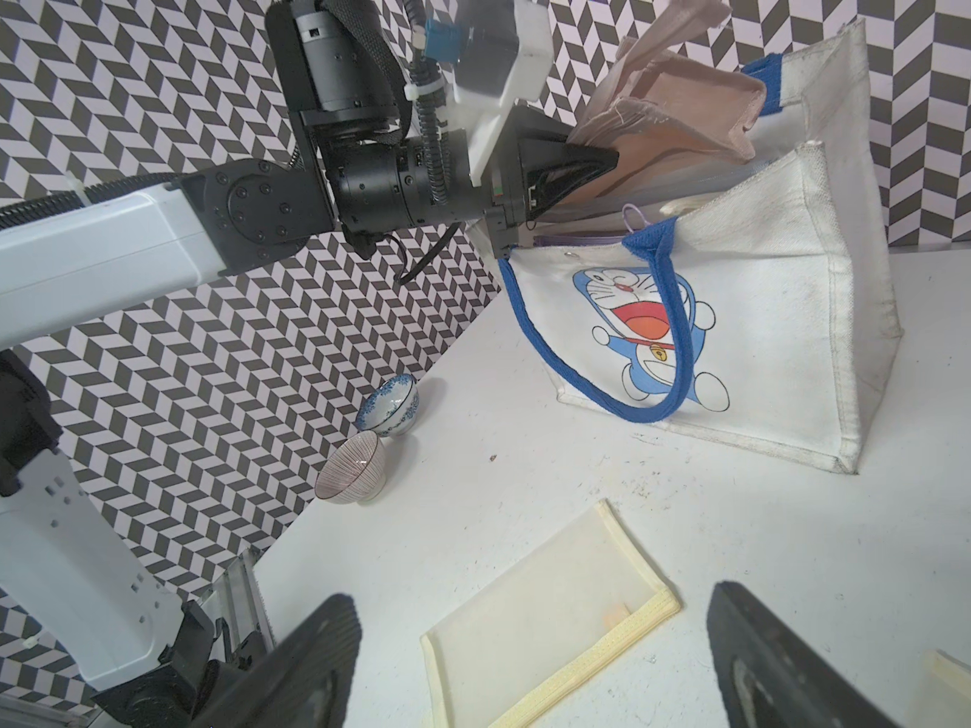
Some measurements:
Taken left-right from the claw, the canvas bag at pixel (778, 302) is located 165 mm right.
From the hand camera's perspective, the canvas bag is offset from the gripper centerline by 14 mm up.
The gripper's remaining advance to be level with the pencil pouch is 242 mm.
The fingertips would draw level with the canvas bag after a forward move of 191 mm.
In the plane perpendicular to the gripper's axis, the tool must move to align with the pencil pouch by 97 mm right and 111 mm up.
